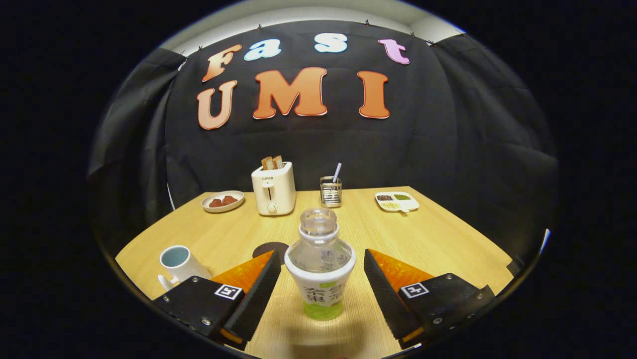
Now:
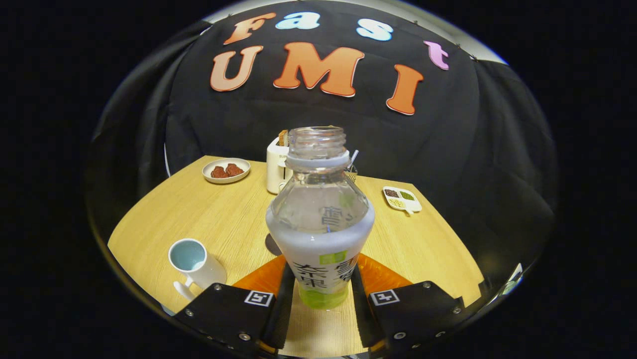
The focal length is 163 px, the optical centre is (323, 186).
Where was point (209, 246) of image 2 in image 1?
[202, 260]
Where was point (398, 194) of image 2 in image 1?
[392, 197]
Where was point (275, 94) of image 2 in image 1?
[257, 125]
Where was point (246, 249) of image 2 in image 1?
[234, 261]
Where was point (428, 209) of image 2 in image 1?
[428, 205]
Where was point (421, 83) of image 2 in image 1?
[387, 83]
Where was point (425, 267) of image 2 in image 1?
[431, 260]
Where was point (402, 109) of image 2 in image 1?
[377, 114]
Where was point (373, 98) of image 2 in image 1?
[345, 111]
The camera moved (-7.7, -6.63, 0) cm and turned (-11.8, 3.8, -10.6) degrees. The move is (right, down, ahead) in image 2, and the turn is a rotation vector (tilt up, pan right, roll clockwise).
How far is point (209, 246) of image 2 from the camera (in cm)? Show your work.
Match in image 1: (202, 260)
Lens distortion: too large to triangulate
Depth ≈ 28.8 cm
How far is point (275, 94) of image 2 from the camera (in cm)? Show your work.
Match in image 1: (257, 125)
Lens distortion: too large to triangulate
Depth ≈ 58.8 cm
